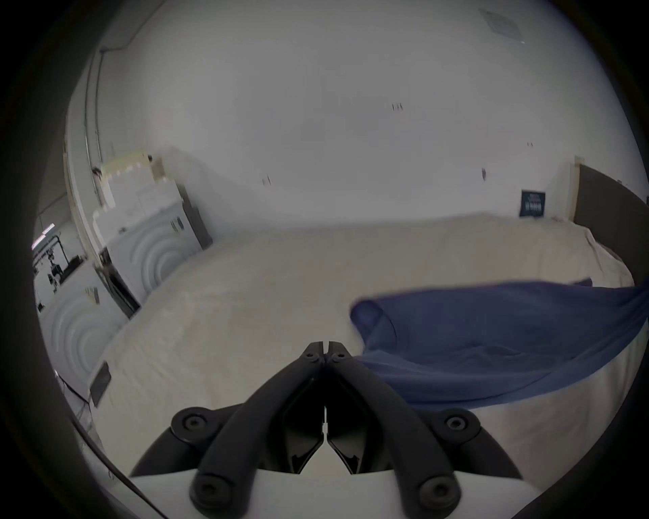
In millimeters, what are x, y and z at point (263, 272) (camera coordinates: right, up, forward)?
(-197, -38, 587)

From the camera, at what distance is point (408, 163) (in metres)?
0.64

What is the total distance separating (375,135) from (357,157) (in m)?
0.12

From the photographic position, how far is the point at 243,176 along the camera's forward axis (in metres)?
0.87

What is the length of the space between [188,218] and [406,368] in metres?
1.36

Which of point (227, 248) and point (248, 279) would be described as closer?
point (248, 279)

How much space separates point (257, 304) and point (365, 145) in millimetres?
679

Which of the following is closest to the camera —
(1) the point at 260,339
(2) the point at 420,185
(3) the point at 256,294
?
(1) the point at 260,339

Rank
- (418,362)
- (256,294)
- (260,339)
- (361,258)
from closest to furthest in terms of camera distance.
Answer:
(418,362)
(260,339)
(256,294)
(361,258)

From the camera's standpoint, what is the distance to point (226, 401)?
0.800 feet

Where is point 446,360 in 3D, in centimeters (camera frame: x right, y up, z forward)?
(18.4, -15.2, 22.7)

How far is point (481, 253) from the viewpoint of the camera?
42.1 centimetres

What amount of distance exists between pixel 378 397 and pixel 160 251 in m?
1.21

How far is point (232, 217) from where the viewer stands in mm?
1047

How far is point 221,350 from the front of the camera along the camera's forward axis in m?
0.35

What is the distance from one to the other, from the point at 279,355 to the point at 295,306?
0.422 ft

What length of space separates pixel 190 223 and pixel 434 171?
135.8cm

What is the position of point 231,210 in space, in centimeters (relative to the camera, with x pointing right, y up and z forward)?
(-55.3, 29.5, 102.1)

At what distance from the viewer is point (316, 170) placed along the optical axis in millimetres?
767

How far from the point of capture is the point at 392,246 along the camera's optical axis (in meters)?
0.56

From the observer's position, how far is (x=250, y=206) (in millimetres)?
966

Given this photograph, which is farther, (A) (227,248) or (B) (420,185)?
(A) (227,248)

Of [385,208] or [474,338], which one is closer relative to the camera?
[474,338]
